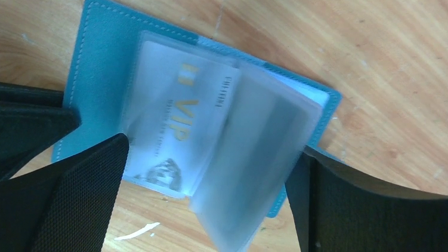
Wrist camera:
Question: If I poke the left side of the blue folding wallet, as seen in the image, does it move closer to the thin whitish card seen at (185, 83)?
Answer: Yes

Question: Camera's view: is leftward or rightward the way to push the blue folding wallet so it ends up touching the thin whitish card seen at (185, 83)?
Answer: Rightward

